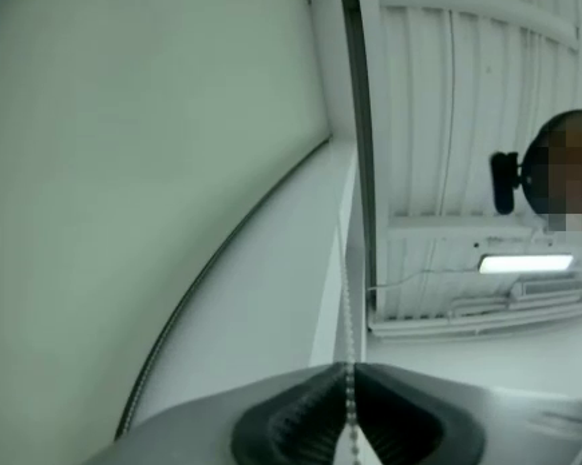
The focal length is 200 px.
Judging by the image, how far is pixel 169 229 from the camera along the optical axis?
0.652 ft

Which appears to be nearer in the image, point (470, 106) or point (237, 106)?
point (237, 106)

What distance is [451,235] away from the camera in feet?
3.98

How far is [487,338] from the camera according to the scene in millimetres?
1457

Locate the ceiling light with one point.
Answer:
(533,262)

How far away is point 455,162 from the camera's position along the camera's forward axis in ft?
3.56

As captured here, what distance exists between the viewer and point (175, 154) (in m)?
0.21

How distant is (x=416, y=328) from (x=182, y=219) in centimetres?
226.0

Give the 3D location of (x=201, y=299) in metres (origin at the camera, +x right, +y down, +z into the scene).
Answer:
(-0.113, 0.079, 0.237)

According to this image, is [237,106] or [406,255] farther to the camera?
[406,255]

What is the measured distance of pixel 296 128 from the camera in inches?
22.45

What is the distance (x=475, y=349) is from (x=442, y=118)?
249.3cm

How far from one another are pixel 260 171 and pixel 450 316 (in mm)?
2282

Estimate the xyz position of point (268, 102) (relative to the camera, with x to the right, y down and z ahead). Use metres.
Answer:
(-0.058, -0.279, 0.412)

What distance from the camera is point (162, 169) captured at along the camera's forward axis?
0.19 m

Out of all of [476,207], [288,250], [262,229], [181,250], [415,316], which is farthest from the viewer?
[415,316]

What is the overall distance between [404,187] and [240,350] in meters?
1.50

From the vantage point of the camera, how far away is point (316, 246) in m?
0.27
